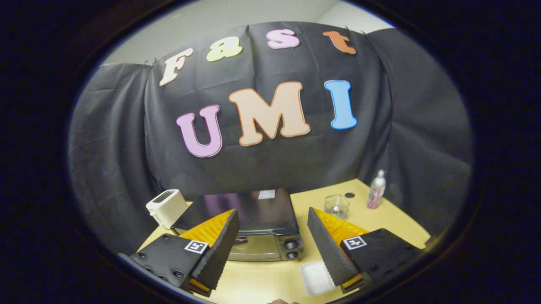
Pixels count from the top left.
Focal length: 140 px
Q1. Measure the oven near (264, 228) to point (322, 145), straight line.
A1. Estimated: 574 mm.

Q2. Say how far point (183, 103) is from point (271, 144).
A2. Roughly 598 mm in a straight line.

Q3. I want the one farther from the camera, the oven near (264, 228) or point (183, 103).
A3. Point (183, 103), it's more distant.

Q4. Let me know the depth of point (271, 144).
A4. Close to 684 mm.

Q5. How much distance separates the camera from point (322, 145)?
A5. I'd estimate 696 mm.

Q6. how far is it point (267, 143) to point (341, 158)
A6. The distance is about 424 mm.

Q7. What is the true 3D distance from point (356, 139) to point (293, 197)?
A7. roughly 519 mm

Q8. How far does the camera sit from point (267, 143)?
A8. Approximately 682 mm.

